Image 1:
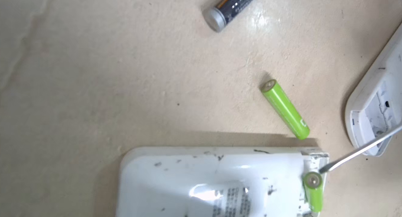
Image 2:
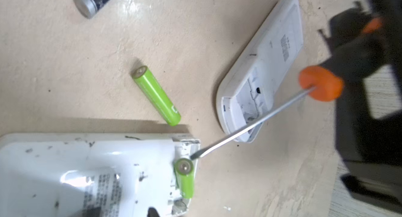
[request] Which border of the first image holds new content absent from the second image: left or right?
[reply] Left
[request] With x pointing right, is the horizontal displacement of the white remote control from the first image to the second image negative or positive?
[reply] Negative
